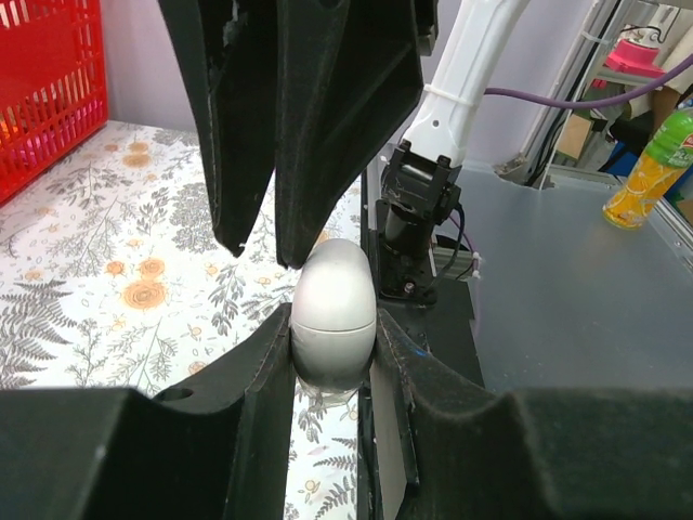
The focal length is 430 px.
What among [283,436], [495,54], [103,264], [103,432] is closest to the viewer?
[103,432]

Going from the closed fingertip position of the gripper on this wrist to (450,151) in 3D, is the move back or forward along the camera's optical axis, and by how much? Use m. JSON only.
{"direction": "forward", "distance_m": 0.294}

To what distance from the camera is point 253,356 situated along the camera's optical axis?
0.097 meters

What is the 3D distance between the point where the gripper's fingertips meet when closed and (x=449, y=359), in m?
0.336

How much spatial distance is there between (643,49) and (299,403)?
1.413m

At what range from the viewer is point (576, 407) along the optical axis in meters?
0.033

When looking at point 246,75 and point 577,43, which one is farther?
point 577,43

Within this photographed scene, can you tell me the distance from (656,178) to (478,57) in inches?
16.77

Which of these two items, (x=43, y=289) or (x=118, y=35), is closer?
(x=43, y=289)

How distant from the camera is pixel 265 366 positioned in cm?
9.1

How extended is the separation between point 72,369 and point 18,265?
16.3cm

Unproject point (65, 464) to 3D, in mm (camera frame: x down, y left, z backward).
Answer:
(14, 20, -30)

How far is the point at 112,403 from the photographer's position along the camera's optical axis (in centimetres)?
3.4

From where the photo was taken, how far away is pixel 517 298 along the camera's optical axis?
543 mm

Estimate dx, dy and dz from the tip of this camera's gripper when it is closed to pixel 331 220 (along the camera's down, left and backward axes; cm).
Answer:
(-7.9, 0.7, -45.1)

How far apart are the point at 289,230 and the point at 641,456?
0.356 ft

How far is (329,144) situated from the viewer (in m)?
0.131

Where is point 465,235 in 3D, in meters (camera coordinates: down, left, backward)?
(-0.041, -0.183, -0.612)

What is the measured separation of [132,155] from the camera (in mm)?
649

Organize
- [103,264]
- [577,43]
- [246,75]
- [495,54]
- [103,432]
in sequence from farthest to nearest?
1. [577,43]
2. [103,264]
3. [495,54]
4. [246,75]
5. [103,432]

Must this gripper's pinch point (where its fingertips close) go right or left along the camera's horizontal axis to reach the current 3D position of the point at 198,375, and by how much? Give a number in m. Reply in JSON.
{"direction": "left", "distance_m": 0.027}

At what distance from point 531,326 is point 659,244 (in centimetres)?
36.1

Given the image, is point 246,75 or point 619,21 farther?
point 619,21

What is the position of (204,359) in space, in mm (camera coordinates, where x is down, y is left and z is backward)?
(92, 129, -409)

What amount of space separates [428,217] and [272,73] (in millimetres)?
356

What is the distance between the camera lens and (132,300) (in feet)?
1.468

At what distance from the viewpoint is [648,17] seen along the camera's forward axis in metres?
0.614
